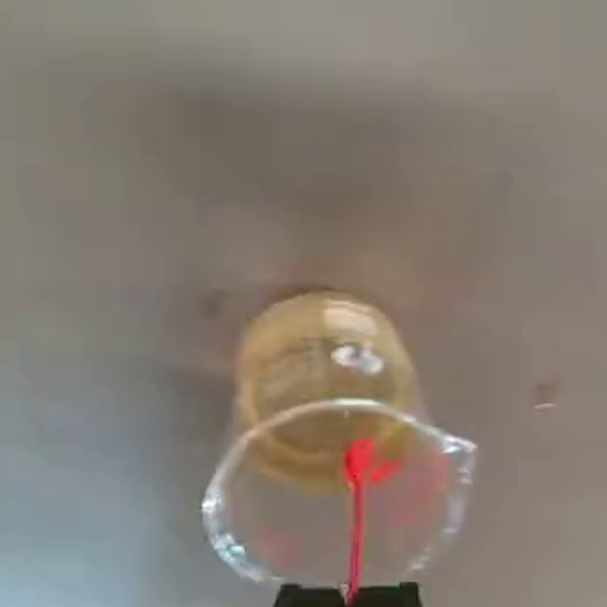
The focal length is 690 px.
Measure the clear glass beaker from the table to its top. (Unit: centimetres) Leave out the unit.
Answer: 9.4
